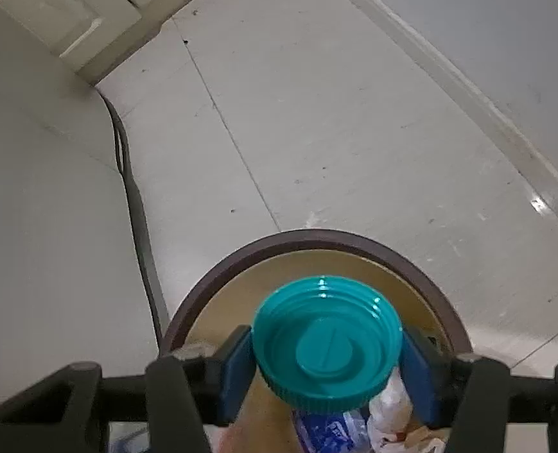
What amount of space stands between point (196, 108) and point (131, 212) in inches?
8.95

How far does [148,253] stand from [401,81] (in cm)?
48.9

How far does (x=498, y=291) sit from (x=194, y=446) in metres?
0.51

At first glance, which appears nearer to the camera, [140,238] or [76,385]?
[76,385]

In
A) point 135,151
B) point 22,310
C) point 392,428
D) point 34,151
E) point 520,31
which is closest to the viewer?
point 520,31

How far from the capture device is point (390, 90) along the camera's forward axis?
67.8cm

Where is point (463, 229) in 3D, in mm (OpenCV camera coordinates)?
(224, 4, 551)

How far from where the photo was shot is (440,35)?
0.53 meters

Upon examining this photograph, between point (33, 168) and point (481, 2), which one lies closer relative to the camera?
point (481, 2)

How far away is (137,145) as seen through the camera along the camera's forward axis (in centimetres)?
91.5

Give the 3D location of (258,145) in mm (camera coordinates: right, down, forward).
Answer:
(-34, -129, 758)

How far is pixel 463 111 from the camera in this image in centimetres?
60.8

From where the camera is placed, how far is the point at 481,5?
1.234ft

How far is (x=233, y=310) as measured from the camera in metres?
0.40

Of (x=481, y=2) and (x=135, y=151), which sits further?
(x=135, y=151)

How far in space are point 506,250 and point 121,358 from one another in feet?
1.63

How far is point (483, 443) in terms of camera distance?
6.1cm

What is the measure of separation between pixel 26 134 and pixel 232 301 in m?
0.49

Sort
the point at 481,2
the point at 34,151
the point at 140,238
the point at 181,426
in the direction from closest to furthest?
the point at 181,426 < the point at 481,2 < the point at 34,151 < the point at 140,238

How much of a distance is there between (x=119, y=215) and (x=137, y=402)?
71.8cm

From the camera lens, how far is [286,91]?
77.6cm

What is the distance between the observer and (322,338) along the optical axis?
0.452ft

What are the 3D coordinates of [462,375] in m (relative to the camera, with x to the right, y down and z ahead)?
(0.040, 0.033, 0.096)
